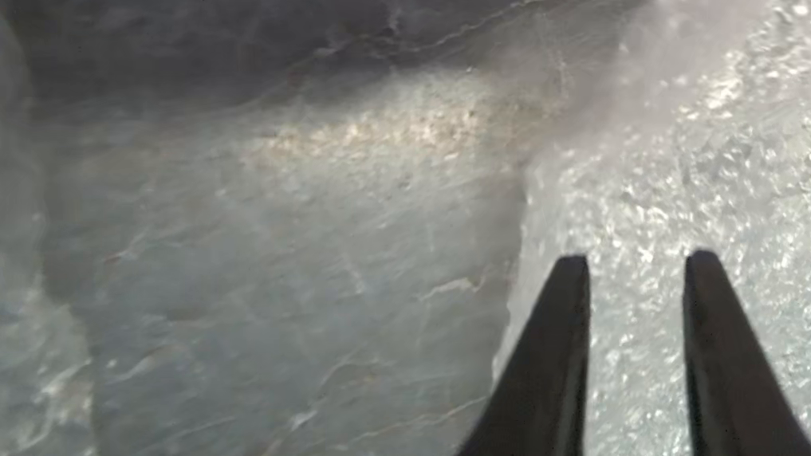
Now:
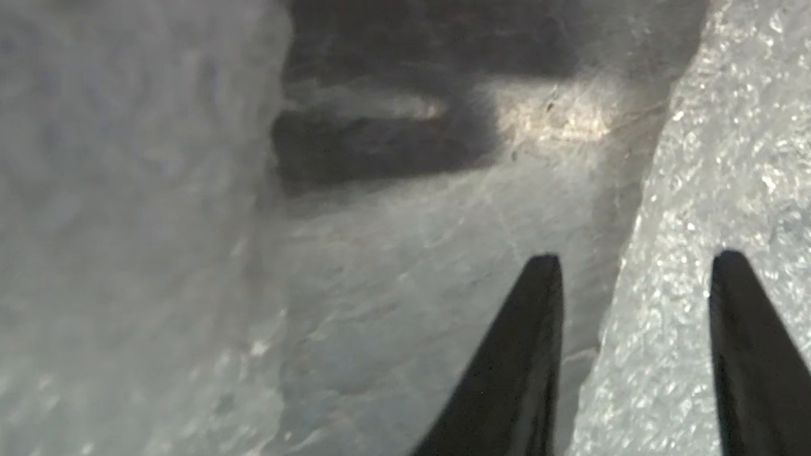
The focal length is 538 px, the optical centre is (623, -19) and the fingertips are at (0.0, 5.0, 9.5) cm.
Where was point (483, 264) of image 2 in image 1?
[316, 181]
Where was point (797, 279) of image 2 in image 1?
[715, 218]
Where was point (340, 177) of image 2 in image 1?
[125, 81]
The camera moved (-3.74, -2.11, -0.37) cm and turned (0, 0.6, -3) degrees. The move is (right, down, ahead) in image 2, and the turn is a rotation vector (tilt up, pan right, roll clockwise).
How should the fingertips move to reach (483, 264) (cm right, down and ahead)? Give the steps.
Match in image 1: (316, 181)
Lens distortion: small
Without the rotation = (316, 181) rotated by (0, -0.6, 3) degrees = (298, 166)
Parallax in x = 298 - 483 = -185 px
Pixels from centre = 298 - 623 = -325 px
Depth = (focal length * move right - pixels from centre * move ahead) / parallax = (538 * (-3.74) - (-325) * (-0.37)) / (-185) = (-2012.12 - 120.25) / (-185) = -2132.37 / (-185) = 11.5 cm
Right of the camera ~ -3.0 cm
Down from the camera ~ 5.7 cm
From the fingertips = (right, down, depth) - fingertips = (-3.0, 5.7, 11.5) - (0.0, 5.0, 9.5) = (-3.0, 0.7, 2.0) cm
If I closed now, would that point be between the fingertips? maybe
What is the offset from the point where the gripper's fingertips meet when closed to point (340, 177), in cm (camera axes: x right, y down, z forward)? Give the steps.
Match in image 1: (125, 81)
Lens distortion: small
Without the rotation = (125, 81) rotated by (0, -0.6, 3) degrees = (110, 55)
Parallax in x = 110 - 340 = -230 px
Pixels from centre = 110 - 623 = -513 px
Depth = (focal length * move right - pixels from centre * move ahead) / parallax = (538 * (-3.74) - (-513) * (-0.37)) / (-230) = (-2012.12 - 189.81) / (-230) = -2201.93 / (-230) = 9.6 cm
Right of the camera ~ -5.1 cm
Down from the camera ~ 3.3 cm
From the fingertips = (right, down, depth) - fingertips = (-5.1, 3.3, 9.6) - (0.0, 5.0, 9.5) = (-5.1, -1.7, 0.1) cm
If I closed now, would that point be between the fingertips? no
